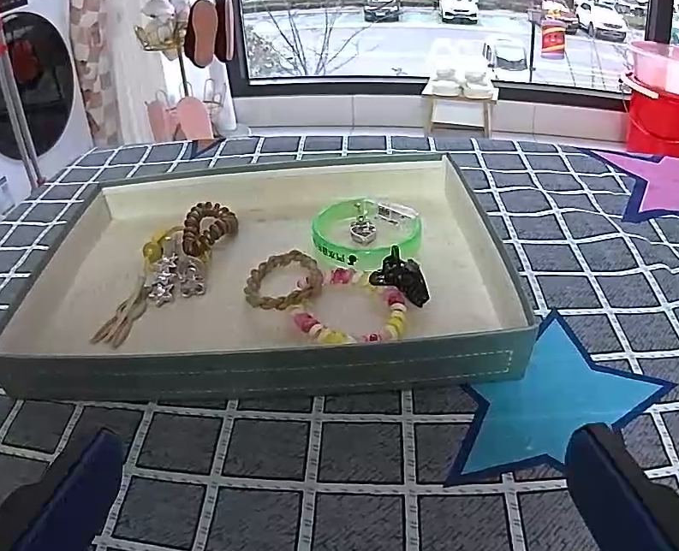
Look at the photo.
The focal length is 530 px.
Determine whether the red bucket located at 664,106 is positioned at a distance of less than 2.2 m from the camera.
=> Yes
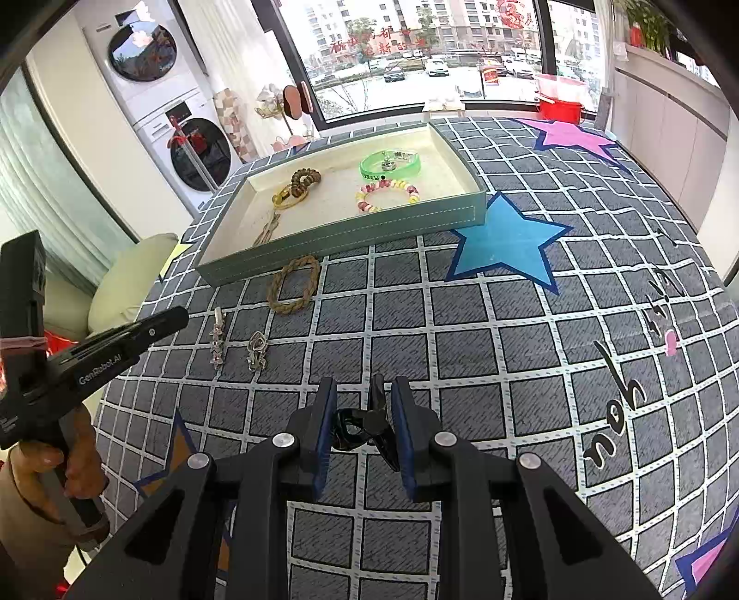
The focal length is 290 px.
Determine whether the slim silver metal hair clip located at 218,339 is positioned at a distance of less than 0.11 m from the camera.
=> No
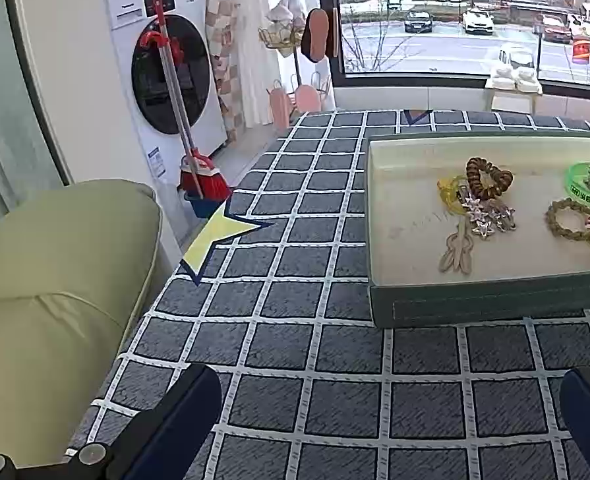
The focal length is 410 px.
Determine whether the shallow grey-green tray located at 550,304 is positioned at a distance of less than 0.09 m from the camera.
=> No
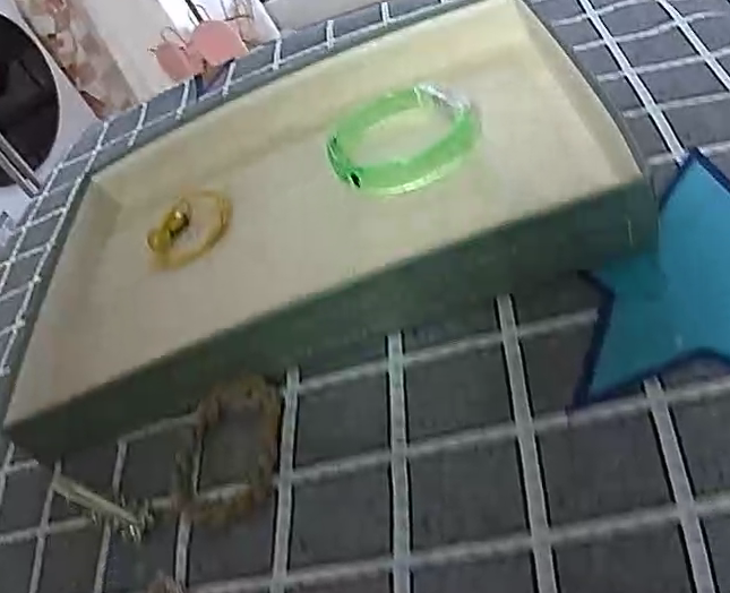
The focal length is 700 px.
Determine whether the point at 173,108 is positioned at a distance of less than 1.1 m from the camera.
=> Yes
